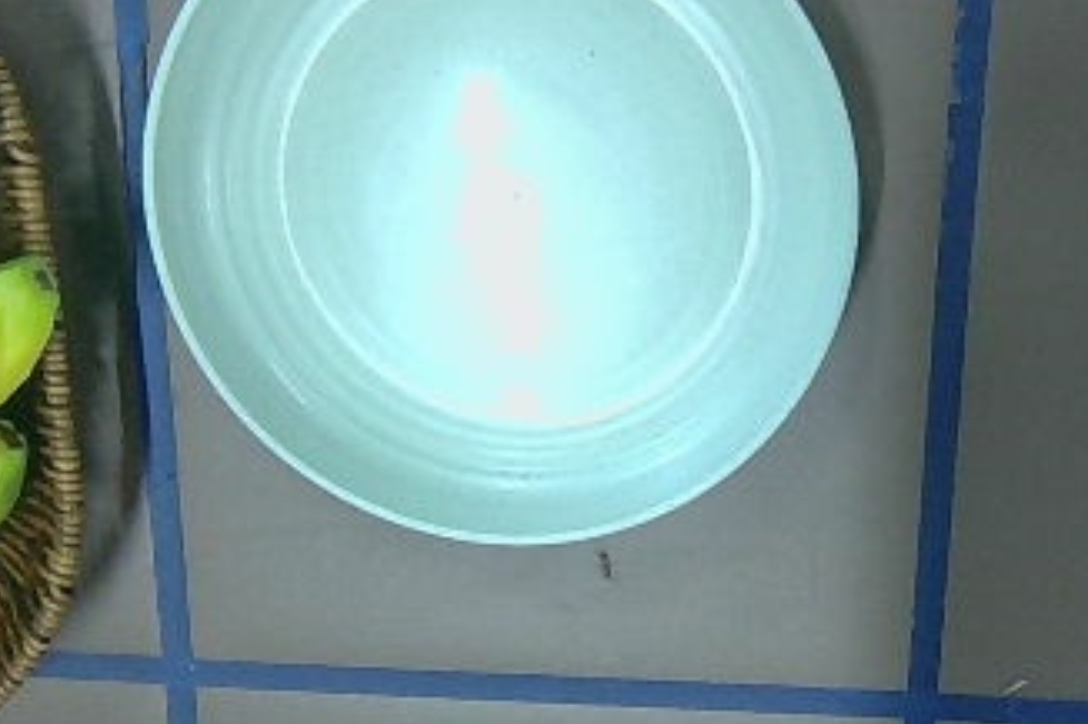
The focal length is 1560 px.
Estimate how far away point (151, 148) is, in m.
0.425
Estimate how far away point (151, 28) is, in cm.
44.4
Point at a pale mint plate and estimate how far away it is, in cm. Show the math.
Pixel: (505, 171)
Edge pixels: (145, 186), (856, 186)
Size in pixels = 856 − 145 = 711 px
True size ≈ 19.6 cm
Distance = focal length × true size / size in pixels = 1560 × 19.6 / 711 = 43.0 cm
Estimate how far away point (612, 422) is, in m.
0.463
